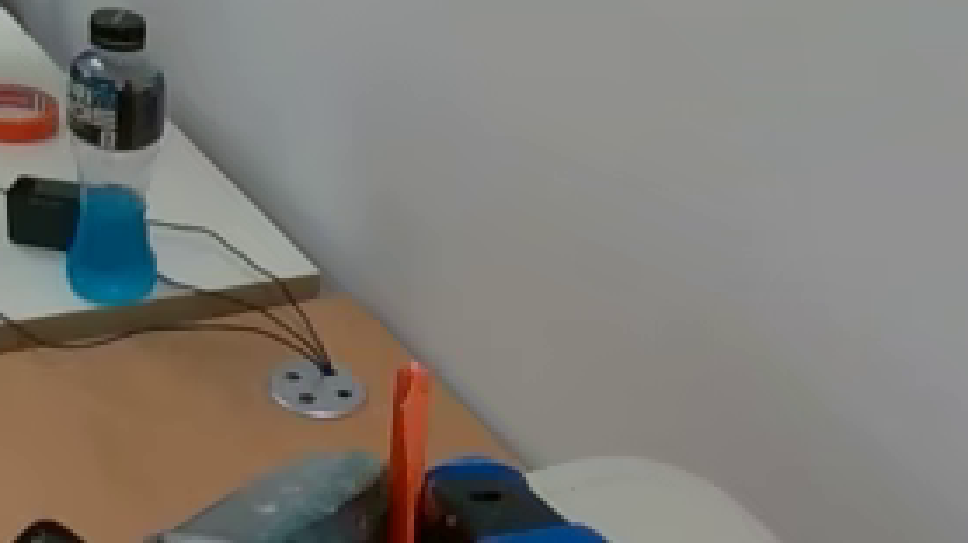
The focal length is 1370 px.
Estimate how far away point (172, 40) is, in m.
1.331
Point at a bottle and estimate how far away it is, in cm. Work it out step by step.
Location: (113, 78)
Edge pixels: (116, 12), (116, 301)
Size in pixels = 301 − 12 = 289 px
Physical size ≈ 22.4 cm
Depth = focal length × physical size / size in pixels = 1370 × 22.4 / 289 = 106.2 cm
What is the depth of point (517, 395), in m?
1.030
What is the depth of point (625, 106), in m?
0.863
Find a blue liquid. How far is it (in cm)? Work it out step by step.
Location: (113, 262)
Edge pixels: (111, 186), (111, 304)
Size in pixels = 304 − 186 = 118 px
Physical size ≈ 9.2 cm
Depth = focal length × physical size / size in pixels = 1370 × 9.2 / 118 = 106.8 cm
